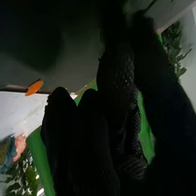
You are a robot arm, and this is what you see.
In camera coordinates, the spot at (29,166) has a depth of 8.8 ft.
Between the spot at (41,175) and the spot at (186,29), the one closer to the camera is the spot at (41,175).
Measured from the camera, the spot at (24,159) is 8.7 ft away.
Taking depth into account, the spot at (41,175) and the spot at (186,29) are 11.0 ft apart.
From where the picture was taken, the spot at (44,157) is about 4.4 ft away.
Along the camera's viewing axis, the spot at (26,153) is 8.8 ft out.
